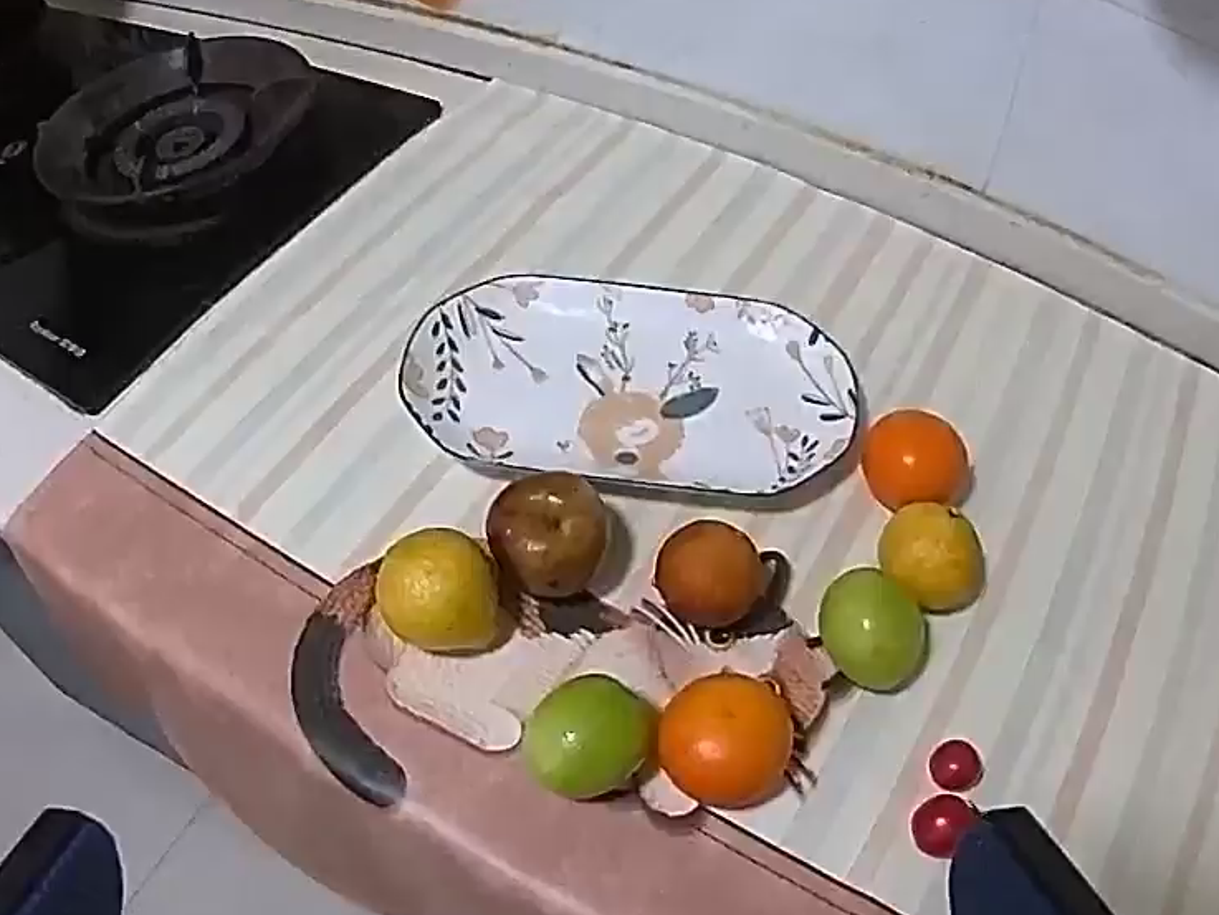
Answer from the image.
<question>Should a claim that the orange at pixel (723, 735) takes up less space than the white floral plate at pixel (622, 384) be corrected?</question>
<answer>No.</answer>
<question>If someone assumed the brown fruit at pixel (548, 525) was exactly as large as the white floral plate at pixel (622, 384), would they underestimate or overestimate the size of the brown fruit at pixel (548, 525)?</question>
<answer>Overestimate.</answer>
